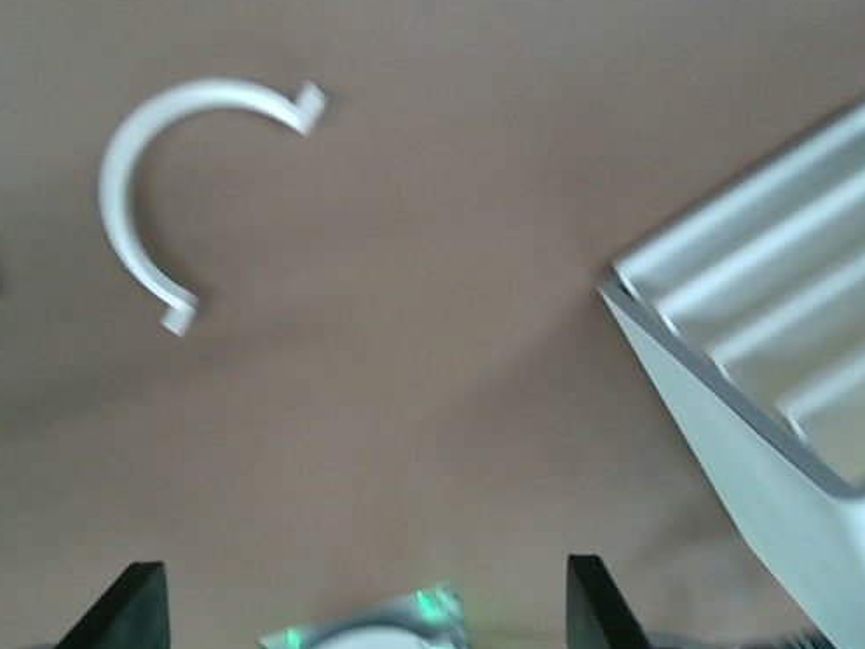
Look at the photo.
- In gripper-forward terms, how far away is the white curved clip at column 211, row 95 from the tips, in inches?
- 11.4 inches
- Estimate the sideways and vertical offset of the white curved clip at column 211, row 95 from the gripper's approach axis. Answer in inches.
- left 4.8 inches; up 7.1 inches
